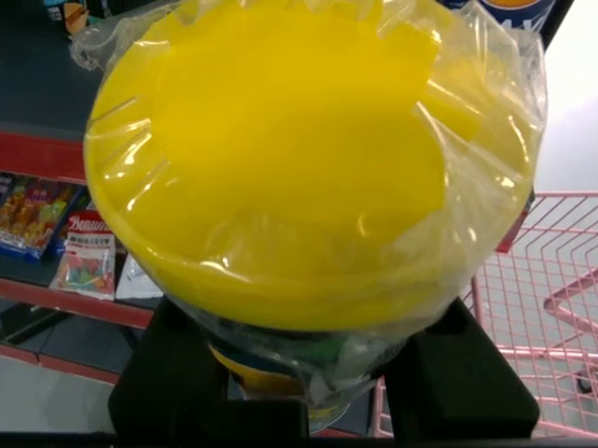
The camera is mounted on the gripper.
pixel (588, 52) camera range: 207.3 cm.
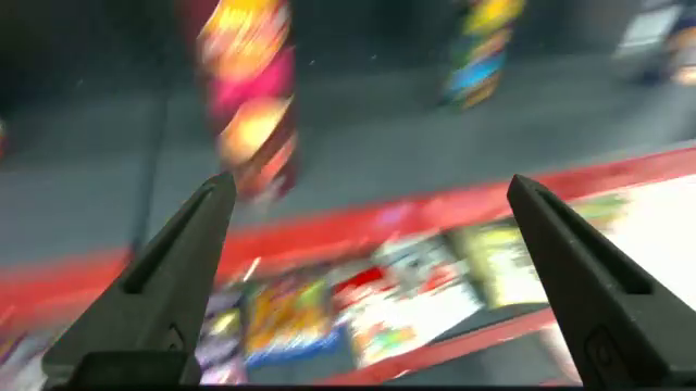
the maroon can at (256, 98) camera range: 27.0 cm.
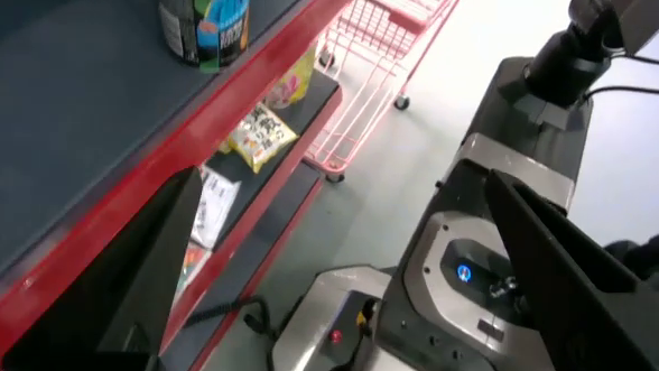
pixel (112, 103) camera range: 26.3 cm.
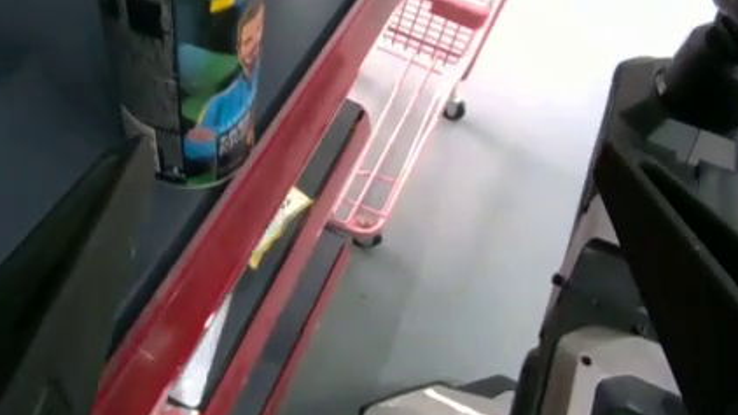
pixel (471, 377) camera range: 134.9 cm.
